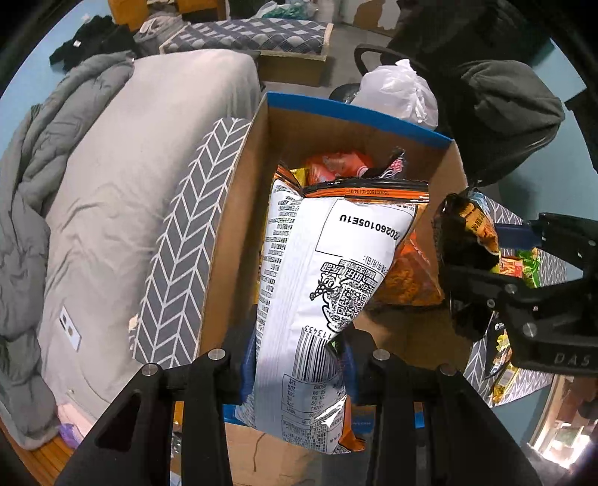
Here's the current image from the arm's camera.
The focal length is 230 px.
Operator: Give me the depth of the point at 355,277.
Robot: That's 7.7 centimeters.
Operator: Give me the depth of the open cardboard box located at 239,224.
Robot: That's 20.7 centimeters.
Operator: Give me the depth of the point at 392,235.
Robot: That's 8.3 centimeters.
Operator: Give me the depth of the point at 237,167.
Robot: That's 17.4 centimeters.
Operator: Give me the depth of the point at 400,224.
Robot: That's 8.5 centimeters.
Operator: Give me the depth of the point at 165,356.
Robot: That's 22.4 centimeters.
